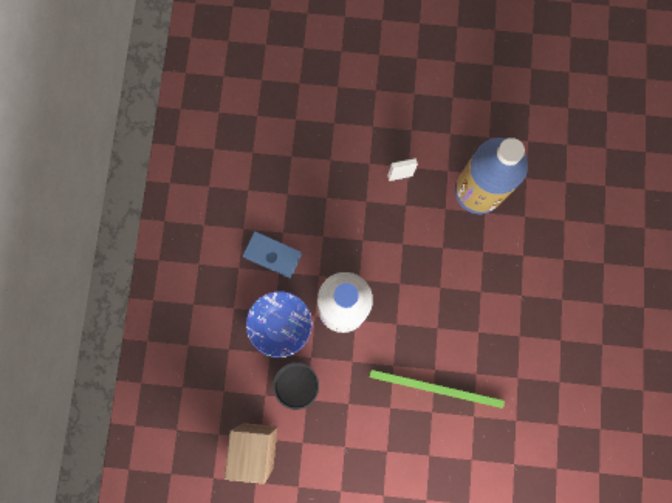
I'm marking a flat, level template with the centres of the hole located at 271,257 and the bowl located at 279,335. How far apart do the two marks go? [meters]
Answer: 0.096 meters
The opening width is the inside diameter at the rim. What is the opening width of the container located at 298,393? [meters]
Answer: 0.056 meters
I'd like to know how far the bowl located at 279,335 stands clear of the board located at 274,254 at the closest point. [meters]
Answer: 0.027 meters
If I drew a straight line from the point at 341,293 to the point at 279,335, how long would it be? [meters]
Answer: 0.168 meters
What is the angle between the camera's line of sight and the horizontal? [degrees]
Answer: 80 deg
